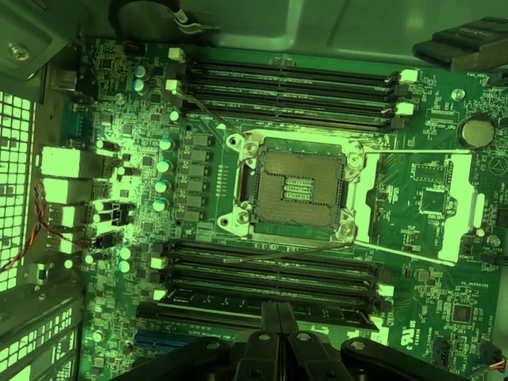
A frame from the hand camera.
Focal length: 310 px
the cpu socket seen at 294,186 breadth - 5.8 centimeters
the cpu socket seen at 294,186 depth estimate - 21.4 centimeters
